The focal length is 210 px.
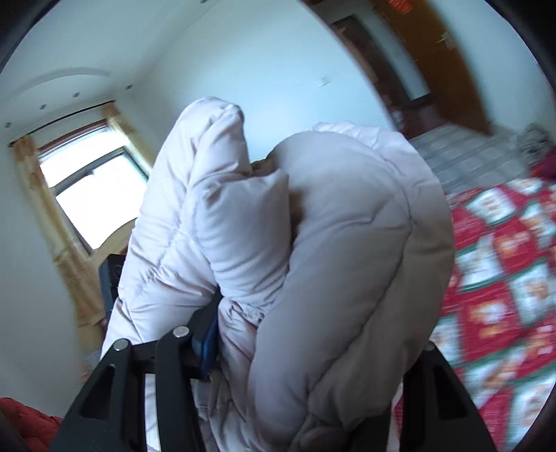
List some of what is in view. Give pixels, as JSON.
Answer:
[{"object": "curtained window", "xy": [94, 188]}, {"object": "wooden door", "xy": [434, 52]}]

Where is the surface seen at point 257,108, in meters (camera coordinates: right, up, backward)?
(-0.166, 1.404, -2.032)

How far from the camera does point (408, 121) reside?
2.143m

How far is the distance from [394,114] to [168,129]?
283.0 cm

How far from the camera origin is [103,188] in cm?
169.7

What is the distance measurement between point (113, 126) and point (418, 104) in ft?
14.612

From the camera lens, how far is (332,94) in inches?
70.54

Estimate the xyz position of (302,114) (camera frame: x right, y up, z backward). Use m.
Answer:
(0.313, 1.291, -1.990)

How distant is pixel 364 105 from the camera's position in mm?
1771

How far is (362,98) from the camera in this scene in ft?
5.677

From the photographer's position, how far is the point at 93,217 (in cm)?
153.3

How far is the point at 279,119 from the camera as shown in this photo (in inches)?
81.25

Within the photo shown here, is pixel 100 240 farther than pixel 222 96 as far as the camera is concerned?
No

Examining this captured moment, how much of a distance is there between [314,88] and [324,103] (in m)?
0.200

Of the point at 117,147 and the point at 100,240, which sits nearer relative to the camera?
the point at 100,240

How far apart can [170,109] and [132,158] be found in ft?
2.590

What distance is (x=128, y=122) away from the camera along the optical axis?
1923 mm
